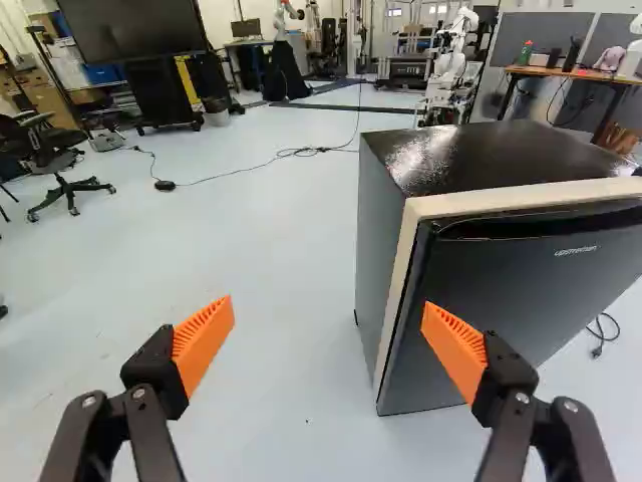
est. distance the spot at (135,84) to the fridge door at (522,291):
463.9cm
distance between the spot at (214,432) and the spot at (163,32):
395.7cm
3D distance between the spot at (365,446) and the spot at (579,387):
82.8cm
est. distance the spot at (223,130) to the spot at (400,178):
417.5cm
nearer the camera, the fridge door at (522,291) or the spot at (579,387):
The fridge door at (522,291)
